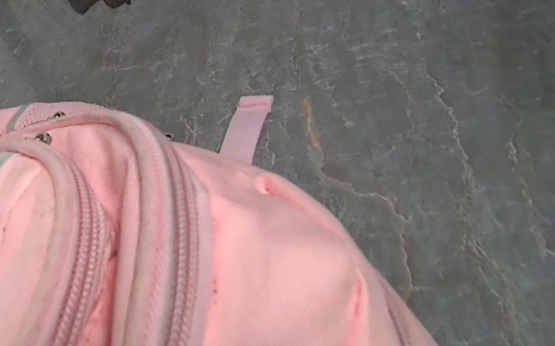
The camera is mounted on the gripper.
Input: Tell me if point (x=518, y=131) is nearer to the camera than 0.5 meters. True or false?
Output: true
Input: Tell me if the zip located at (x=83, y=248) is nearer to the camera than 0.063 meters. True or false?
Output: false
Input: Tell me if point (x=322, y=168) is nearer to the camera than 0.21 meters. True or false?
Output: false
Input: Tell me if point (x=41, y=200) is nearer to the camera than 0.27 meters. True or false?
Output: true
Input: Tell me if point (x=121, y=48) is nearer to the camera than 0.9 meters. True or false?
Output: true
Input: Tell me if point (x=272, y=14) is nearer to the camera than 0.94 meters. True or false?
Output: true
